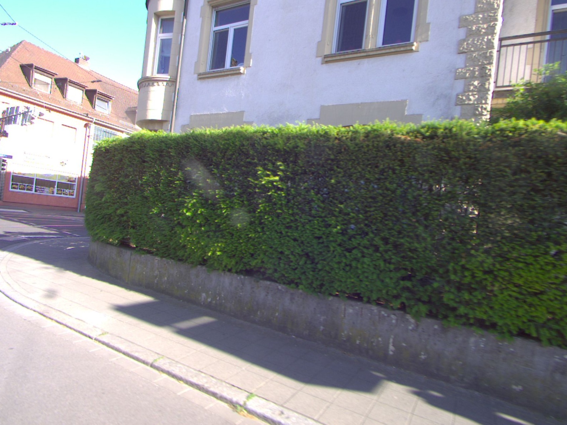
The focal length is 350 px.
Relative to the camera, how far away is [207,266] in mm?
5460

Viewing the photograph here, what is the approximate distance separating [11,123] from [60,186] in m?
9.93

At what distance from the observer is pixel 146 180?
18.8ft

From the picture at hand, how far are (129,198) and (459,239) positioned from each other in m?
5.12

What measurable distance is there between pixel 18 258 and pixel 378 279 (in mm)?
7570

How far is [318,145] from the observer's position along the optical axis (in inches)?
174

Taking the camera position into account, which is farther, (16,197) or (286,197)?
(16,197)

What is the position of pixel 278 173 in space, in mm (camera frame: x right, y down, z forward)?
(-64, -474, 4472)

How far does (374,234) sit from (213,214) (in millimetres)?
2261

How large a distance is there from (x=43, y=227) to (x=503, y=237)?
657 inches

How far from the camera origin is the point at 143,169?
5.95 metres

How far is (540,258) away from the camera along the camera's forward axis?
3129 mm

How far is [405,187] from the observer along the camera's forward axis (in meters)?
3.75

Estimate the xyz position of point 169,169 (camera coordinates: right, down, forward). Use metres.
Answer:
(-1.84, -0.67, 5.63)

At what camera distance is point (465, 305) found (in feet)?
11.1

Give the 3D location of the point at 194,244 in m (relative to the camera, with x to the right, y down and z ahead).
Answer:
(-1.30, 0.45, 5.05)

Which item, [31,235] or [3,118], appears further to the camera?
[3,118]

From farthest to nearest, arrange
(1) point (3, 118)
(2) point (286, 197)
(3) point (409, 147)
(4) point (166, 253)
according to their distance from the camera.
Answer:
(1) point (3, 118), (4) point (166, 253), (2) point (286, 197), (3) point (409, 147)

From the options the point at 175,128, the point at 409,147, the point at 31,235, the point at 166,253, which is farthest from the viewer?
the point at 31,235

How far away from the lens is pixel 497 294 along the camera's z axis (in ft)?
11.1

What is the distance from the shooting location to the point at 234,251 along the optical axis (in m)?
4.74

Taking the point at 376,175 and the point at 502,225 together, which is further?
the point at 376,175

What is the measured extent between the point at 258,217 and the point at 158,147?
2383 millimetres
